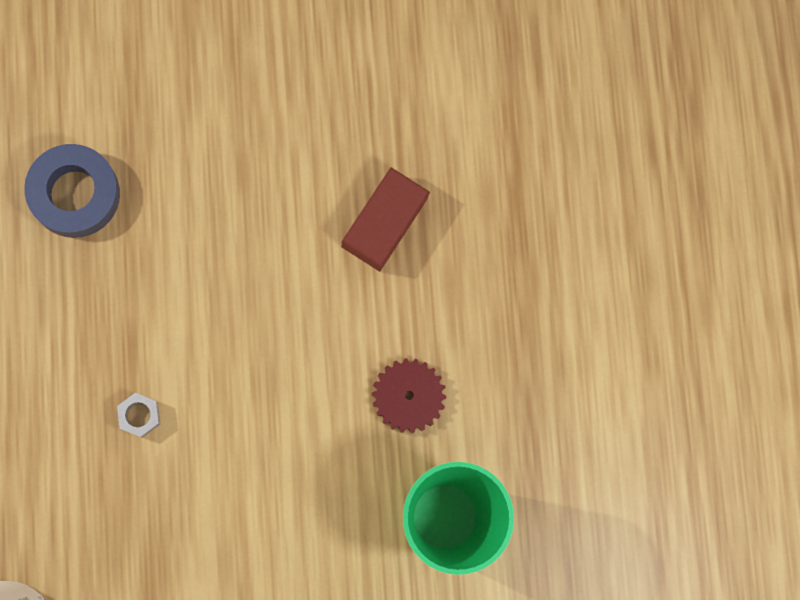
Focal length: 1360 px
Query: Could you tell me how far apart the block near <385, 219> and the cup near <458, 518> really are in mm? Return JSON.
Result: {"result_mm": 207}
Query: Now find how far the gear near <414, 384> is from the spot at <610, 373>. Answer in mm. Return JSON.
Result: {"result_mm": 137}
Query: how far is it the spot at <233, 450> to the spot at <797, 388>
Answer in mm. Return JSON.
Result: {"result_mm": 392}
Query: How far off is the spot at <38, 172> from whoever took this picture in mm? Return JSON.
Result: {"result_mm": 917}
Query: Report the depth value at the block near <385, 219>. Answer in mm. Return JSON.
Result: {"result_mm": 920}
Query: distance camera the cup near <458, 518>
Answer in mm. Return JSON.
Result: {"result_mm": 914}
